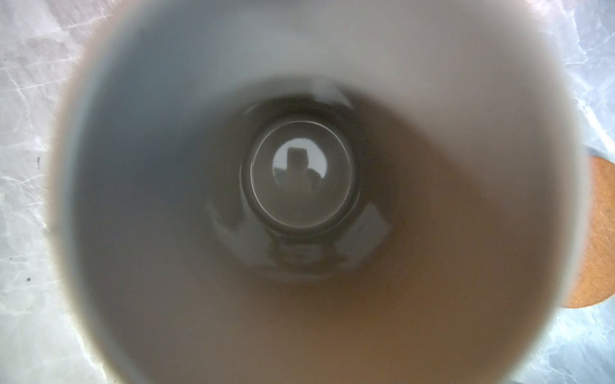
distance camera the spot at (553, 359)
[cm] It's about 17.8 cm away.
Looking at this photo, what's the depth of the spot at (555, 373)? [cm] 17.9 cm from the camera.
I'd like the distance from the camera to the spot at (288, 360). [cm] About 6.2 cm.
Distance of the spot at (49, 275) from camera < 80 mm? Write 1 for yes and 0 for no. 0
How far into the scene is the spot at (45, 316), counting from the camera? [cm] The camera is 17.2 cm from the spot at (45, 316).
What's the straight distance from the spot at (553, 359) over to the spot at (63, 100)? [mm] My estimate is 436 mm.
